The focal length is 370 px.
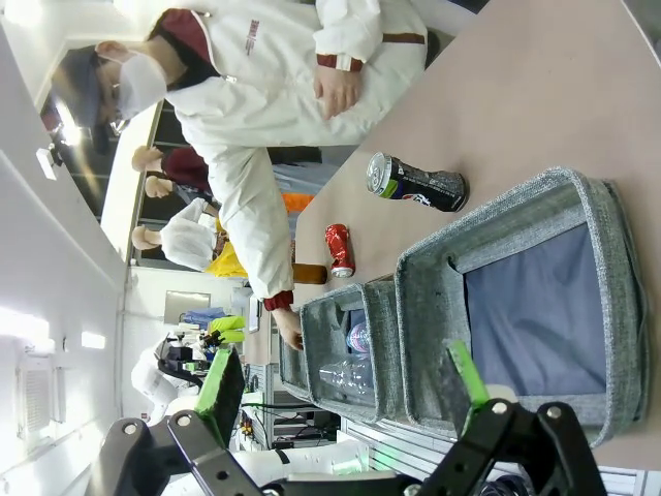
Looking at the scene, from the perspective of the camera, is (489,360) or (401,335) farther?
(401,335)

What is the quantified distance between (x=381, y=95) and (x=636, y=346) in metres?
0.66

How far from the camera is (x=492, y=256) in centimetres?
41.7

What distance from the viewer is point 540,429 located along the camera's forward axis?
0.287ft

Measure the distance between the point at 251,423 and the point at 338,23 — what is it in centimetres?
258.4

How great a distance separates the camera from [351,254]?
2.784ft

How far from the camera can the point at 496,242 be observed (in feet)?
1.34

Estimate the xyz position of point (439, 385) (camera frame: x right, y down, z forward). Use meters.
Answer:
(0.138, 0.165, 0.450)

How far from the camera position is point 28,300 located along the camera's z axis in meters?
2.21

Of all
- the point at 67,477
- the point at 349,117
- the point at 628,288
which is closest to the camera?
the point at 628,288

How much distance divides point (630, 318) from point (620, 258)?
1.85 inches

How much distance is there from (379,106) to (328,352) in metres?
0.54

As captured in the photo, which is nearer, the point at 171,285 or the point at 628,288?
the point at 628,288

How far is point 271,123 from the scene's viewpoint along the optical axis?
717 mm

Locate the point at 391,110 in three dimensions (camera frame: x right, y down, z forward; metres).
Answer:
(0.120, -0.292, 0.707)

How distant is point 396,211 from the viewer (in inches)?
26.54

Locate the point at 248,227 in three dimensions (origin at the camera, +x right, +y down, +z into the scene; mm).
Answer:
(-174, -60, 772)

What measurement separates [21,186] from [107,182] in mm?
3092

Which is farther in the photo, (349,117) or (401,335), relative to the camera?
(349,117)

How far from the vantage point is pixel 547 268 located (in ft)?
1.12

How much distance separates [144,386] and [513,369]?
3.631 ft

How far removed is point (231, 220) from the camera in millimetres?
777

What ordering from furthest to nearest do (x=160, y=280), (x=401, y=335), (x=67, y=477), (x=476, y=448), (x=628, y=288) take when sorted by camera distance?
(x=160, y=280), (x=67, y=477), (x=401, y=335), (x=628, y=288), (x=476, y=448)
